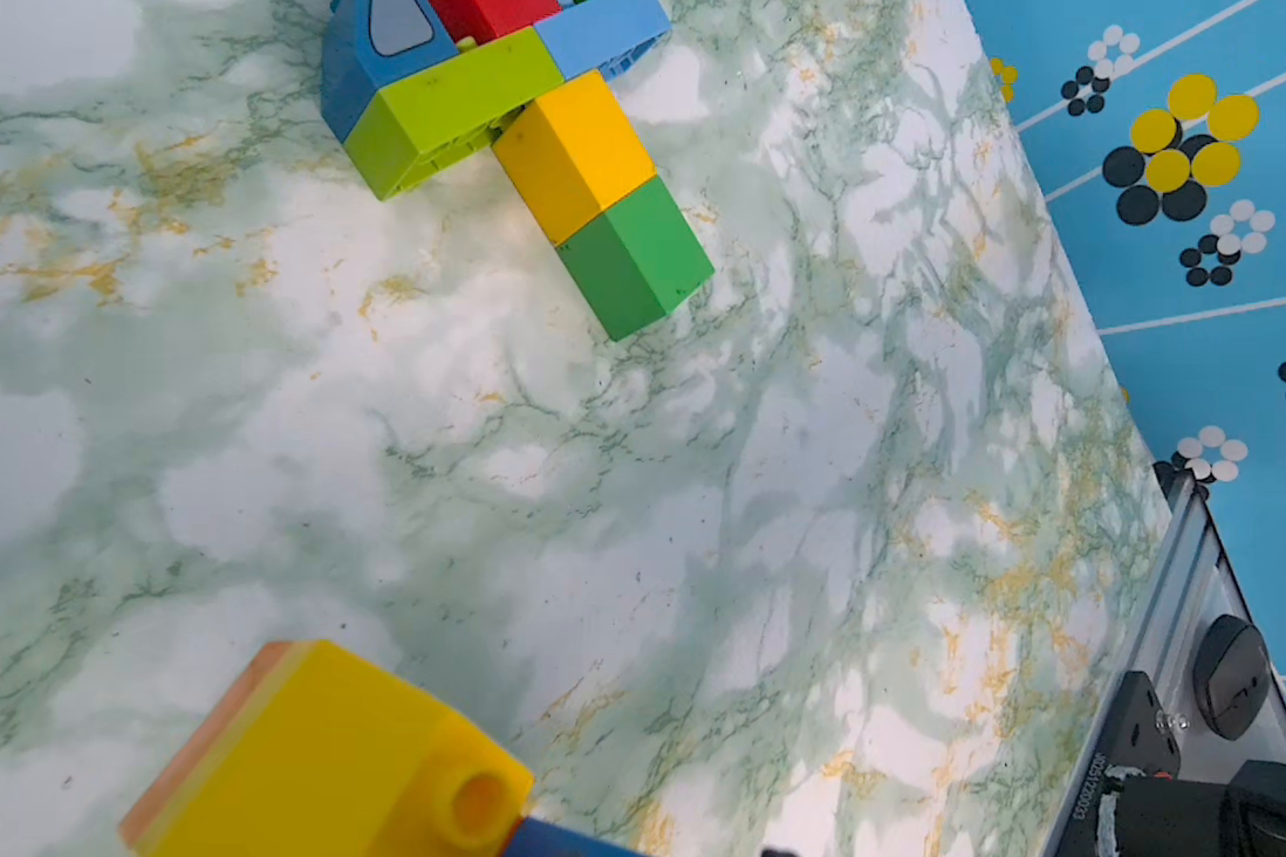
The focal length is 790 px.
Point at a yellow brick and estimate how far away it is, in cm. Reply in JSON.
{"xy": [576, 159], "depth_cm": 25.4}
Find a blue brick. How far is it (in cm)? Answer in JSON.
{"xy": [374, 18], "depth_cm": 21.8}
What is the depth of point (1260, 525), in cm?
62.0
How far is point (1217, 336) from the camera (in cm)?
58.1
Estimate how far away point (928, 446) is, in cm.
40.9
